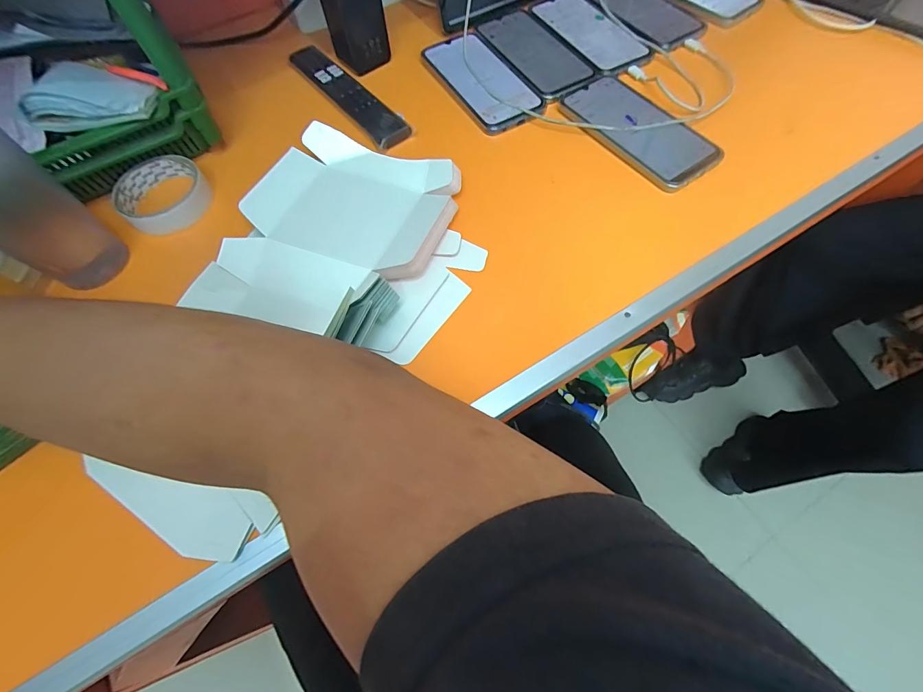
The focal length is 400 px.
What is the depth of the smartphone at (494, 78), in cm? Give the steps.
Edge pixels: (441, 42), (522, 123)
Real span across the line of sight ~ 13.6 cm
Span in pixels = sqrt((522 - 441)**2 + (123 - 42)**2) = 115 px
Depth = focal length * real span / span in pixels = 400 * 13.6 / 115 = 47.3 cm
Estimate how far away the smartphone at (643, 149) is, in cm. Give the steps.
Edge pixels: (580, 88), (701, 175)
Real span across the line of sight ~ 16.0 cm
Span in pixels = sqrt((701 - 580)**2 + (175 - 88)**2) = 149 px
Depth = focal length * real span / span in pixels = 400 * 16.0 / 149 = 43.0 cm
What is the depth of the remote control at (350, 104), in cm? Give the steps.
Edge pixels: (301, 48), (400, 143)
Real span across the line of sight ~ 16.2 cm
Span in pixels = sqrt((400 - 301)**2 + (143 - 48)**2) = 137 px
Depth = focal length * real span / span in pixels = 400 * 16.2 / 137 = 47.3 cm
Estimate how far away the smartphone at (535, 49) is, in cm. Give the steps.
Edge pixels: (491, 20), (571, 90)
Real span across the line of sight ~ 13.2 cm
Span in pixels = sqrt((571 - 491)**2 + (90 - 20)**2) = 106 px
Depth = focal length * real span / span in pixels = 400 * 13.2 / 106 = 49.8 cm
